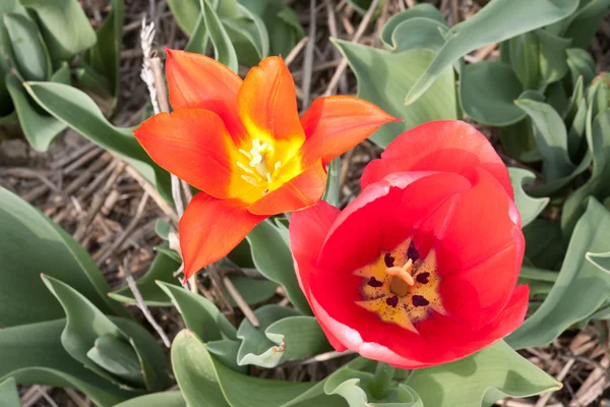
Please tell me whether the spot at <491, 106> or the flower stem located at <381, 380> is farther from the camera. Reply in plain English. My answer is the spot at <491, 106>.
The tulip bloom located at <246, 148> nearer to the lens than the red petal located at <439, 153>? no
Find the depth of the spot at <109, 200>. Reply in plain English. 515 mm or so.
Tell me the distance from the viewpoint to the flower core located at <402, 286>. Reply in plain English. Depth: 366 mm.
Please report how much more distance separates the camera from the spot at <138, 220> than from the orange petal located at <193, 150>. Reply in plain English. 138 mm, approximately.
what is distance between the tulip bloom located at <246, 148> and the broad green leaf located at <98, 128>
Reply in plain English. I'd say 60 mm.
